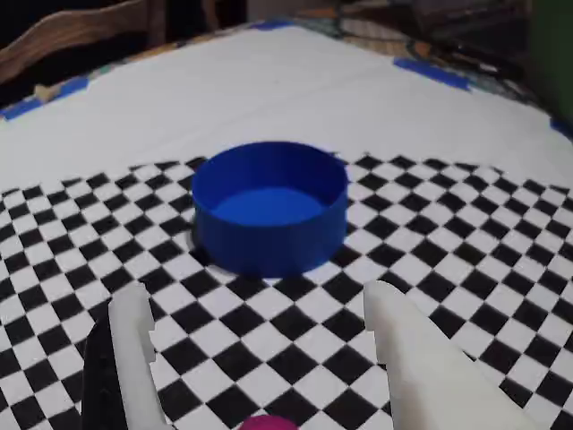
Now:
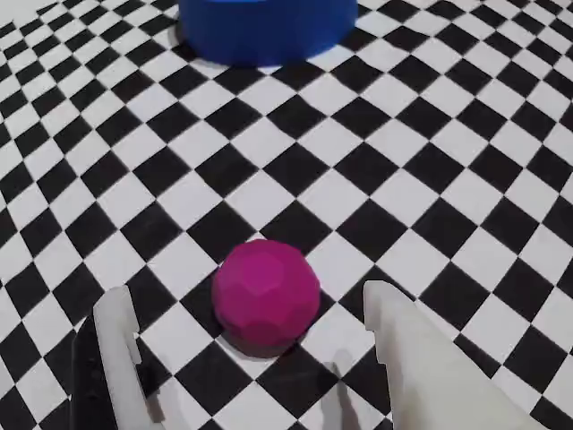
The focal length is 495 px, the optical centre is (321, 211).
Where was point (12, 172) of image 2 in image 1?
[51, 331]
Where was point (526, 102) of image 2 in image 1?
[484, 304]
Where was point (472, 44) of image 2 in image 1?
[441, 257]
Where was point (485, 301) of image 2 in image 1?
out of view
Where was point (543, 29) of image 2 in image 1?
[508, 233]
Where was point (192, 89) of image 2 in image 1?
[207, 291]
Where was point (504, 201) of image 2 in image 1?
hidden
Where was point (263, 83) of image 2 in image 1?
[267, 293]
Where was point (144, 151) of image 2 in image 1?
[169, 338]
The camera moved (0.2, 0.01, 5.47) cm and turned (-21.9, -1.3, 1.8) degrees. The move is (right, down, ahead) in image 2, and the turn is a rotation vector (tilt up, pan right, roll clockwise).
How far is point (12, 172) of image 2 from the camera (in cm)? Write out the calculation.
Same point in image 1: (51, 331)
Lens distortion: too large to triangulate
Depth ~ 20.1 cm
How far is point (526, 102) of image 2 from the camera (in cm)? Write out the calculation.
Same point in image 1: (484, 304)
Lens distortion: too large to triangulate
Depth ~ 22.0 cm
